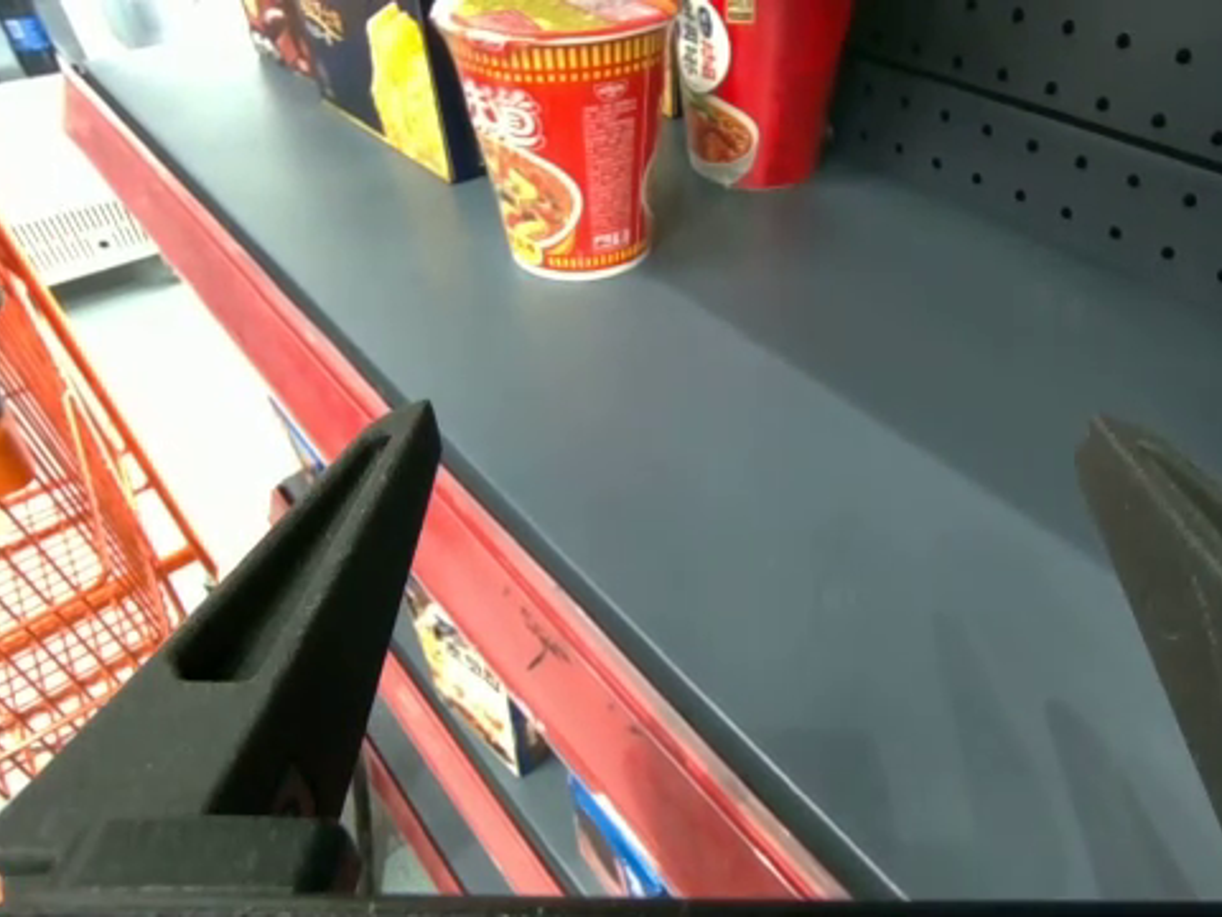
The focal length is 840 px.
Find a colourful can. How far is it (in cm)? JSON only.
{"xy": [762, 47], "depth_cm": 42.8}
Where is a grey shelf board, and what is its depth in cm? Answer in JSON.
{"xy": [767, 424], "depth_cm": 32.5}
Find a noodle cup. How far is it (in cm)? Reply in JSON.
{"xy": [563, 59], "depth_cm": 33.8}
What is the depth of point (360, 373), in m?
0.355
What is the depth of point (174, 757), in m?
0.067
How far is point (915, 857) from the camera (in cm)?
21.1
